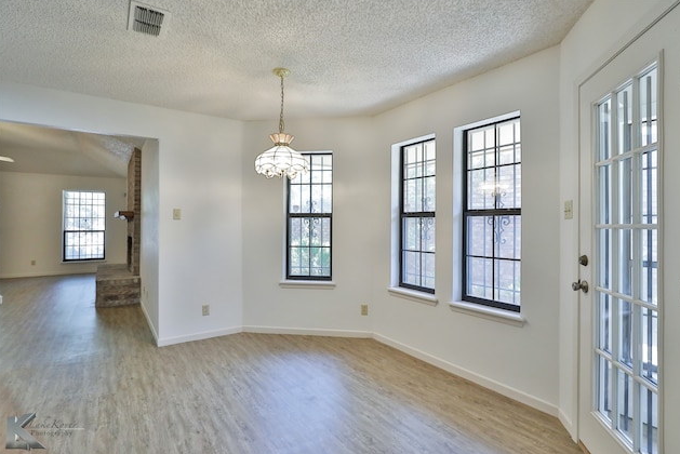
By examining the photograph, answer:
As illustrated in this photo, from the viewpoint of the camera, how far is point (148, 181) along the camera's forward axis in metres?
4.76

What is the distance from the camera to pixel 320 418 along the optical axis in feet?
7.92

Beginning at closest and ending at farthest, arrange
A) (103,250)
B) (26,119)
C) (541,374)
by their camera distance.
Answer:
(541,374)
(26,119)
(103,250)

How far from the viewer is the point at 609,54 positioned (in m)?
1.82

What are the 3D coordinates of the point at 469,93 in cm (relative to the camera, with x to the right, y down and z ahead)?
(114, -117, 309)

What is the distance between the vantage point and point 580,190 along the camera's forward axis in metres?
2.16

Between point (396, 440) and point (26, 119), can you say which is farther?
point (26, 119)

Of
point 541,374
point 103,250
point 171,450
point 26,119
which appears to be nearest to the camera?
point 171,450

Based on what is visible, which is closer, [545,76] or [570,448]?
[570,448]

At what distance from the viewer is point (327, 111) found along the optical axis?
4.01 meters

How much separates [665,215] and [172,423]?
295 cm

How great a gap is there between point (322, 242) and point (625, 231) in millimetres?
3088

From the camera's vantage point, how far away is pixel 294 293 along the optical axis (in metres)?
4.30

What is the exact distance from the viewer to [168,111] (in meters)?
3.97

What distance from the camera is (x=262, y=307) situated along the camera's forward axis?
4.36m

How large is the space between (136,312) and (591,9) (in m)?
6.24

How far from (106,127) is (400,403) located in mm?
3842

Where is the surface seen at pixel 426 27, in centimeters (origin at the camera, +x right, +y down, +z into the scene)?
(57, -131, 232)

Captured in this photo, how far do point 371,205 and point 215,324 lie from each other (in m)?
2.35

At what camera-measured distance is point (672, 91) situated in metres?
1.38

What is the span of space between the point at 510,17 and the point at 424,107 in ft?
4.40

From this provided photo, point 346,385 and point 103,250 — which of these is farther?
point 103,250

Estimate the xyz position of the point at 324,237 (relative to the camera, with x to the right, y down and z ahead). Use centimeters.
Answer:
(-19, 13, 434)
